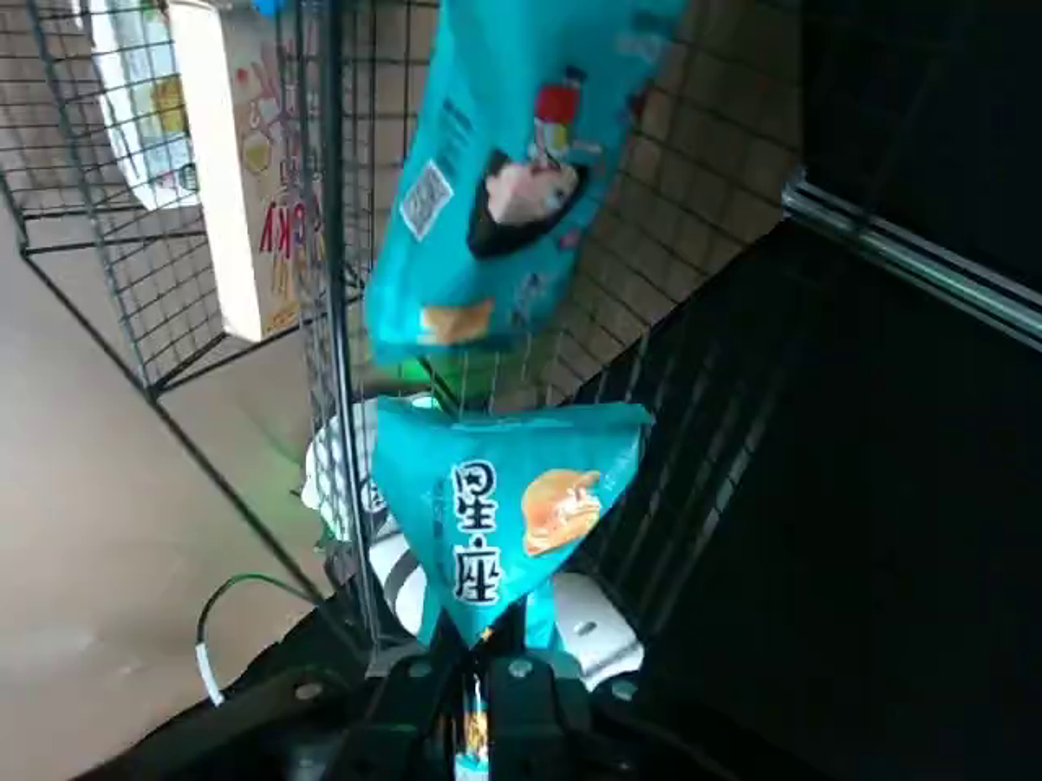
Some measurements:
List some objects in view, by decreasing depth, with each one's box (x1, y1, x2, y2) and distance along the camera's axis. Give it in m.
1. black wire basket: [0, 0, 1042, 651], 0.755 m
2. white plastic package: [70, 0, 199, 210], 0.363 m
3. white cardboard box: [169, 0, 322, 342], 0.299 m

